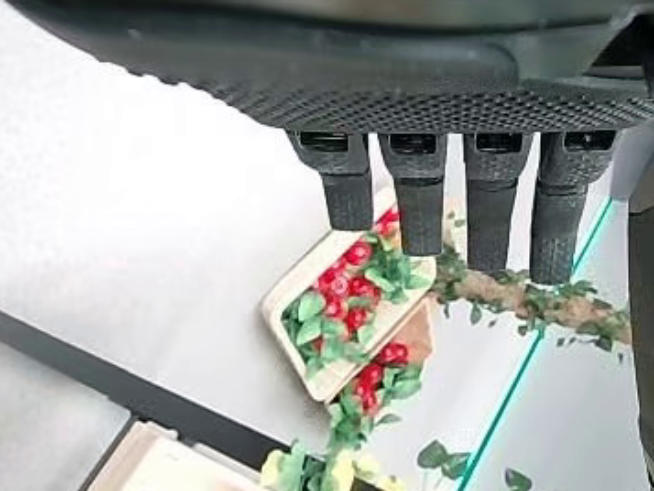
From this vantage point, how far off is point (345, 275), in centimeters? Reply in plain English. Its depth is about 119.2 centimetres.
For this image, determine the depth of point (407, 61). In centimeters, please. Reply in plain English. About 6.2 centimetres.
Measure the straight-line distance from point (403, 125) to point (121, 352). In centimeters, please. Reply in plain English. Approximately 87.5 centimetres.
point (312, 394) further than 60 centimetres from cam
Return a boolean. True
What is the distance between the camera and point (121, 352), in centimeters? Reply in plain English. That's 90.0 centimetres.
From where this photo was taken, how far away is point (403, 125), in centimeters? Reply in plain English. Roughly 10.2 centimetres from the viewpoint.
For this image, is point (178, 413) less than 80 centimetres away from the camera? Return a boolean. True
